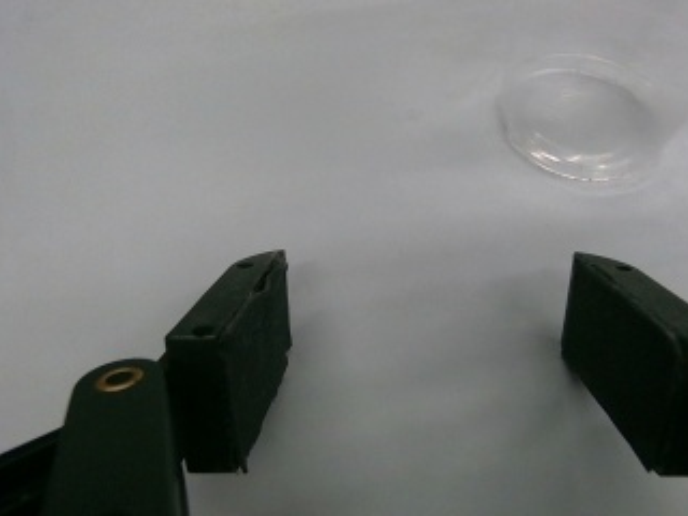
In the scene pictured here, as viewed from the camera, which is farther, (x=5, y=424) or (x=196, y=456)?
(x=5, y=424)

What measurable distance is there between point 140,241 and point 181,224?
0.051ft

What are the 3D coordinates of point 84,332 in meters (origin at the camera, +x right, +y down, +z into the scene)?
(-0.082, 0.024, 0.154)

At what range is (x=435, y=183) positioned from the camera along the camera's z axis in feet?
0.62

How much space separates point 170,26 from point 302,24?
6.4 centimetres

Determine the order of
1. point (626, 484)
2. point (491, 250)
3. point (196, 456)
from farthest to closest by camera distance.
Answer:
point (491, 250)
point (626, 484)
point (196, 456)

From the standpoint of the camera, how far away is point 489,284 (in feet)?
0.55

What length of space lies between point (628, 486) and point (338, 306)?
103mm

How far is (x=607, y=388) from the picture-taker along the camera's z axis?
94mm

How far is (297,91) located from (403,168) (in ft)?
0.21

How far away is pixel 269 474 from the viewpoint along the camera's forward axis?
0.13 m

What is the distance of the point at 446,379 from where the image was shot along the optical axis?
0.488 ft

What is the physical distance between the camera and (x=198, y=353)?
0.246 feet

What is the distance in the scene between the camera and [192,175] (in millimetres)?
196

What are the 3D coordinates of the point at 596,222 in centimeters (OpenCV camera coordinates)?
(10.3, -1.4, 18.1)

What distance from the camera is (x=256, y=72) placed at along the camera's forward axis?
0.22 m

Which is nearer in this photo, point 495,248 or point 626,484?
point 626,484

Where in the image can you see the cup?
(583, 119)
